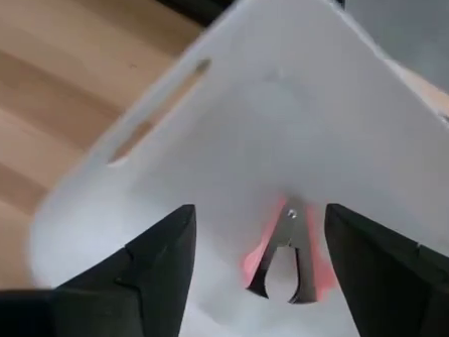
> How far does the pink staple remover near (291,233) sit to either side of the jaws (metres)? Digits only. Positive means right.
+0.022
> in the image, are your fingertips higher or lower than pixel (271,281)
higher
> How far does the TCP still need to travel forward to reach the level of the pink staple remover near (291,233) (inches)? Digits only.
2.5
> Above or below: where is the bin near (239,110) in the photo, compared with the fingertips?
above
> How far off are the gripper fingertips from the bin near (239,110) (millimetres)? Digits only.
89
